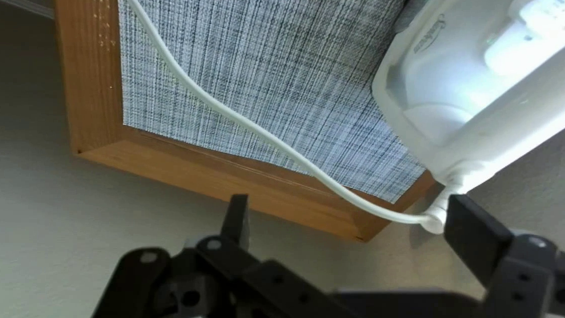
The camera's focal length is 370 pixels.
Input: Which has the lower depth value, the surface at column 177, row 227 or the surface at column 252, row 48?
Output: the surface at column 252, row 48
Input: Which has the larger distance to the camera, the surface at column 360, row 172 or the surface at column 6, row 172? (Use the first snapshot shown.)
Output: the surface at column 6, row 172
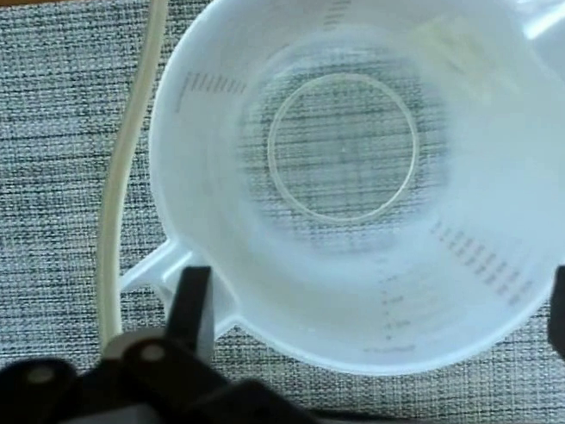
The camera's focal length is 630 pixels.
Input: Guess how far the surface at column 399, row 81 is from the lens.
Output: 304 mm
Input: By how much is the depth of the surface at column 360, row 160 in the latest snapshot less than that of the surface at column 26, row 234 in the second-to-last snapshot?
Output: 266 mm
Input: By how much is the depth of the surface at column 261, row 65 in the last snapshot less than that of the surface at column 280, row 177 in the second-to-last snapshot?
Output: 160 mm
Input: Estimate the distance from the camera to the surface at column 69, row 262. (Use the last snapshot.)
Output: 323 mm
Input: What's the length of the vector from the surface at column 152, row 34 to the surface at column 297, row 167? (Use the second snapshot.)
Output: 94 mm
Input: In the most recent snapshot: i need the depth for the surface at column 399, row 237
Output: 316 mm
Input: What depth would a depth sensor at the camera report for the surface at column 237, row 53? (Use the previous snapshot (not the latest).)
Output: 330 mm
